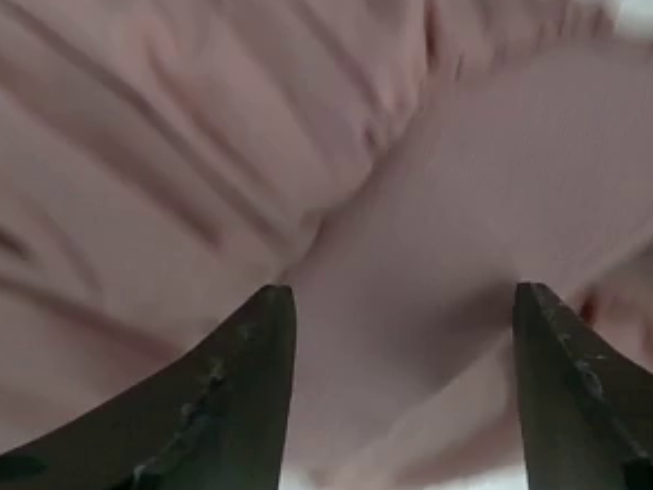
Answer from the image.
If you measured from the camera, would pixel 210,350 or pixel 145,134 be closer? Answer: pixel 210,350
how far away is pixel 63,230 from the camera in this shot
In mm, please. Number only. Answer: 294
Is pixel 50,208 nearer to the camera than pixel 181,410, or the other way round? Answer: pixel 181,410
